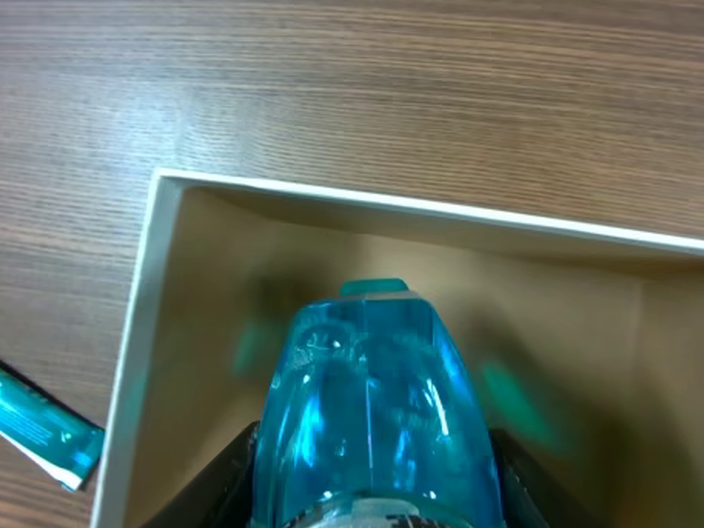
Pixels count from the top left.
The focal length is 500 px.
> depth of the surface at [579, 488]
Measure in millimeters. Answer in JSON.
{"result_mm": 222}
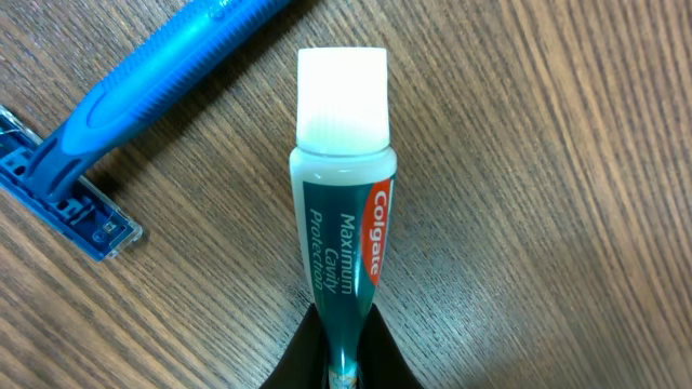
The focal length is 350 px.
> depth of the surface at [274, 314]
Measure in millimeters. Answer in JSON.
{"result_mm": 105}
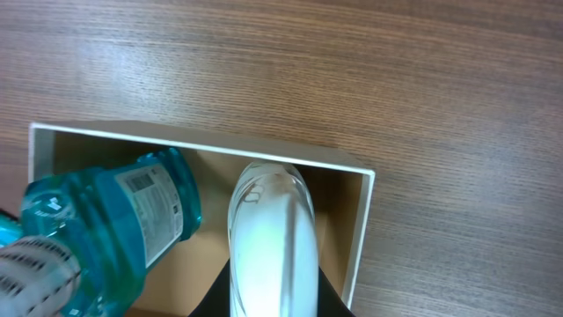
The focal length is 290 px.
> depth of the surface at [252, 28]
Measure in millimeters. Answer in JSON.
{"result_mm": 240}
